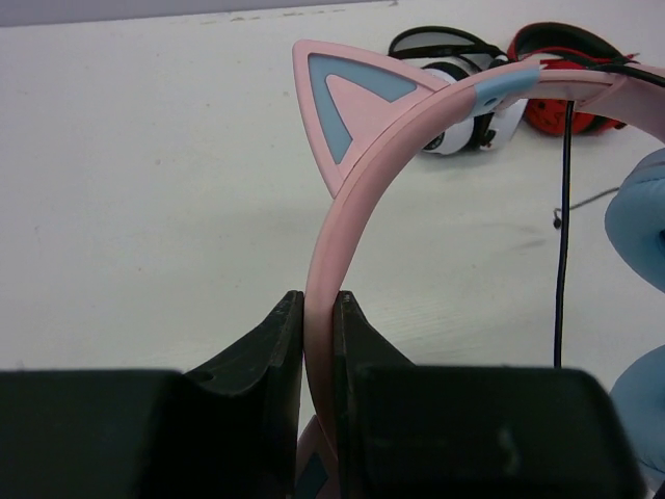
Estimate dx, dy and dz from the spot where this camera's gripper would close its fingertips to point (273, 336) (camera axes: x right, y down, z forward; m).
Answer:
(-0.009, 0.003, -0.051)

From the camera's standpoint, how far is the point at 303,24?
567 mm

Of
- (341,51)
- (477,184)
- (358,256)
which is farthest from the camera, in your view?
(477,184)

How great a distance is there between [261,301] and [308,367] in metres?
0.296

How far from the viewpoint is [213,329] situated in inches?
15.69

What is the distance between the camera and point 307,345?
0.125 meters

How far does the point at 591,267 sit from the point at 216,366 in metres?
0.487

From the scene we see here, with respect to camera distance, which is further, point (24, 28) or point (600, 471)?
point (24, 28)

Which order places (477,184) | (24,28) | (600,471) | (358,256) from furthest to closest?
(24,28) → (477,184) → (358,256) → (600,471)

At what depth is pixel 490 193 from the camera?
0.481 m

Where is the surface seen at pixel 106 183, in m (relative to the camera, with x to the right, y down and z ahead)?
(-0.256, -0.080, 0.451)

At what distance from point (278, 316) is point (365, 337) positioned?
0.029 meters

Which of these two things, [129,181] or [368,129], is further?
[129,181]

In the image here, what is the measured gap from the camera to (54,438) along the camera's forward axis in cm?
3.1

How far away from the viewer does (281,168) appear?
474 mm

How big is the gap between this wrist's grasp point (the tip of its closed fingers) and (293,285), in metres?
0.275

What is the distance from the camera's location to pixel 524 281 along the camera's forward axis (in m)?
0.442

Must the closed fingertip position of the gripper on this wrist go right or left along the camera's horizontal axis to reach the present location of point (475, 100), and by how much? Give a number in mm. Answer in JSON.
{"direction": "right", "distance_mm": 52}

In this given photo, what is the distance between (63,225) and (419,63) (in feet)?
1.430

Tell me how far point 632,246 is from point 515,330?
0.933 ft

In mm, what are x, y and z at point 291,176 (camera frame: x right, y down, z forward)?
(-51, -91, 471)

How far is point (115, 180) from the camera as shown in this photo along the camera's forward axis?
0.453 m

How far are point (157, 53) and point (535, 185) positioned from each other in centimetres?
51.1

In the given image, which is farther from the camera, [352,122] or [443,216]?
[443,216]

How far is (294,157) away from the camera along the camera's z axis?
1.580 feet

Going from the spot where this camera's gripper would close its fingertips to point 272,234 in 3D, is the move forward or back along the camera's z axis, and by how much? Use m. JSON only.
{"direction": "forward", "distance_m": 0.292}

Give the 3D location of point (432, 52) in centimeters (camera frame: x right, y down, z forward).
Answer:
(11.7, -24.2, 48.3)
